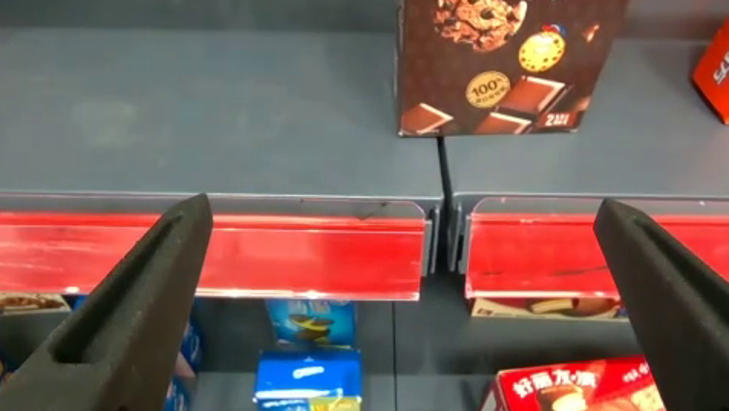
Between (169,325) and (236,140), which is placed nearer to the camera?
(169,325)

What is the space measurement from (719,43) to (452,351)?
1.473 feet

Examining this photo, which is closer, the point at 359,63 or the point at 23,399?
the point at 23,399

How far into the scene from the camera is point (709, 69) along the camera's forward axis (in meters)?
0.259

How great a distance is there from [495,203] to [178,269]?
152 millimetres

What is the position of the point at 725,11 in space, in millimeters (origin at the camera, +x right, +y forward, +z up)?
(237, 328, 127)

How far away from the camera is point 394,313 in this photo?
64.0 cm

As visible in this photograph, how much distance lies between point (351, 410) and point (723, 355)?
0.435 m

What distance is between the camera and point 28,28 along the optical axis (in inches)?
12.52

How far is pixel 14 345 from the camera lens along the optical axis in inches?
23.40

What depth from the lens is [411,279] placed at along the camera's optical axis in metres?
0.230

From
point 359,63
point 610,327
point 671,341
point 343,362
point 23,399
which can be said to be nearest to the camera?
point 23,399

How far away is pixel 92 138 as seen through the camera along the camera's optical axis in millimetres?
251

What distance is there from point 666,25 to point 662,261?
0.283 metres

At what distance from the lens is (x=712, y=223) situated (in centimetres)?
21.5

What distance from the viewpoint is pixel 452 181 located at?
0.227 metres

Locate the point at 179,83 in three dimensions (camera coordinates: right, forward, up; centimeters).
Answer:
(-10.2, 28.0, 6.7)

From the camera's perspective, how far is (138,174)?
0.234 meters

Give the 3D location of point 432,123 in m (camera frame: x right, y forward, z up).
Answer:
(0.033, 0.241, 0.039)

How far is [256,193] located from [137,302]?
0.457 feet

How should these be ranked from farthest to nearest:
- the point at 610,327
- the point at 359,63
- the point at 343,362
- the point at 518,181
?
the point at 610,327, the point at 343,362, the point at 359,63, the point at 518,181

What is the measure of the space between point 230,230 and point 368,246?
0.061 metres

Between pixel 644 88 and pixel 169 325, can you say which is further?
pixel 644 88
